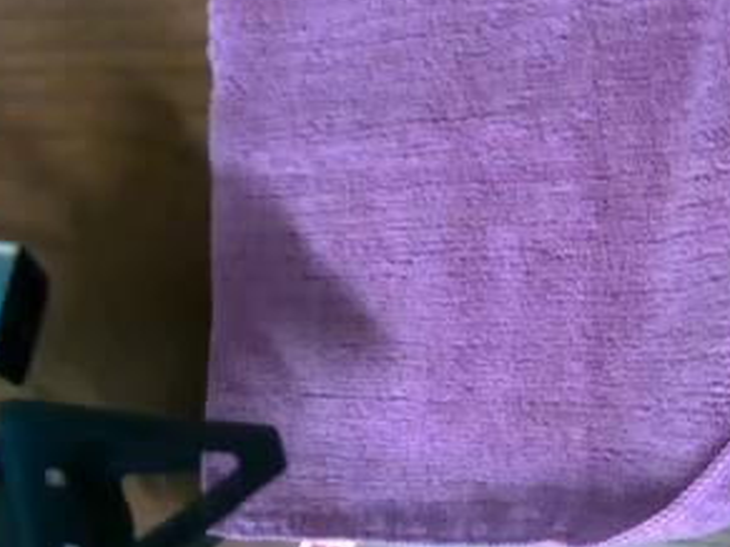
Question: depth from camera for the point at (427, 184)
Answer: 28.3 centimeters

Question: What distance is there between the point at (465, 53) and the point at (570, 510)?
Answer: 15.6 centimeters

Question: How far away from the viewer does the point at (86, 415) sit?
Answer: 24.3 centimeters

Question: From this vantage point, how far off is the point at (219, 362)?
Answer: 32.1 centimeters

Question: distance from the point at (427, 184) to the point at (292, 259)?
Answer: 6.1 centimeters

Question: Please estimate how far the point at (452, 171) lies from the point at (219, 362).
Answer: 11.8 centimeters

